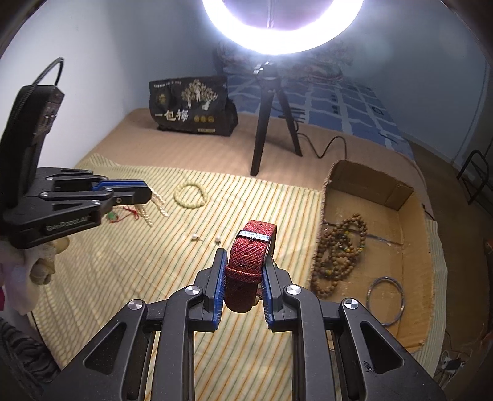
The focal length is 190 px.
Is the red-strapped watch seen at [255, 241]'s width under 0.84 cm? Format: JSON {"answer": false}
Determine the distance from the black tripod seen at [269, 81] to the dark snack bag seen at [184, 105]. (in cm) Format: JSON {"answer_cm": 23.6}
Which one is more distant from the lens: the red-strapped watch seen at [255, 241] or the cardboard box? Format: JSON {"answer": "cardboard box"}
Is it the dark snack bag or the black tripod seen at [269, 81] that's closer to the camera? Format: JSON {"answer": "black tripod"}
